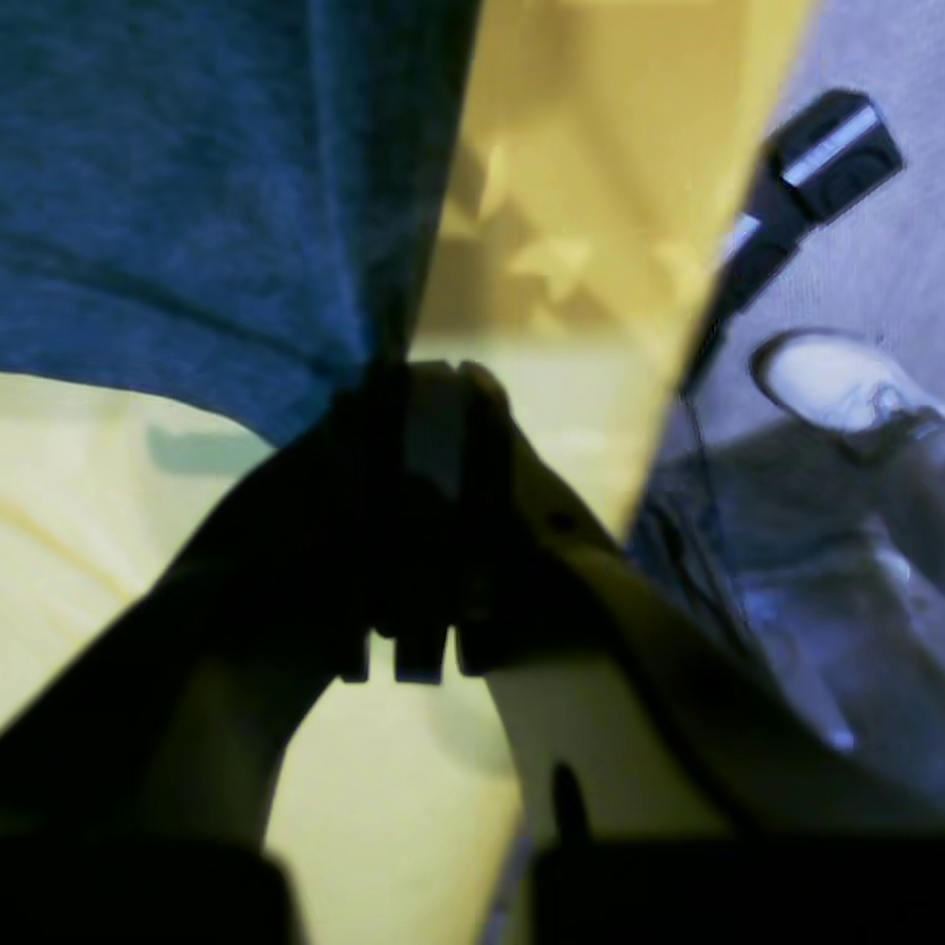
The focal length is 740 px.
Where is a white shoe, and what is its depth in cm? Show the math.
Position in the image: (829, 375)
Edge pixels: (827, 434), (882, 352)
Span in the image = √((882 - 827)² + (434 - 352)²) = 99 px
Actual span ≈ 12.4 cm
Distance = focal length · actual span / span in the image = 740 · 12.4 / 99 = 92.7 cm
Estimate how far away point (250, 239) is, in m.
0.136
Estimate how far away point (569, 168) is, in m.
0.132
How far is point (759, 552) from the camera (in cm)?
104.6
